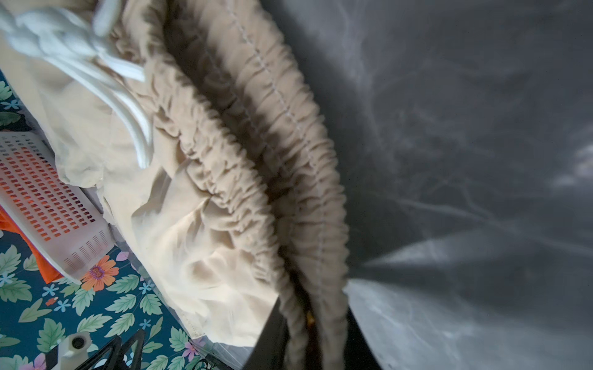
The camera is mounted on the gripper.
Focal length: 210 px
Can you measure the point at (94, 324) to the point at (106, 57)?
a) 89 centimeters b) 51 centimeters
Answer: a
Can you tell how far the point at (444, 347) is from the camera?
a) 8 centimeters b) 18 centimeters c) 83 centimeters d) 39 centimeters
Answer: a
How much more distant than the point at (445, 289) is the point at (94, 324)?
a) 117 centimeters b) 54 centimeters c) 25 centimeters d) 256 centimeters
Answer: b
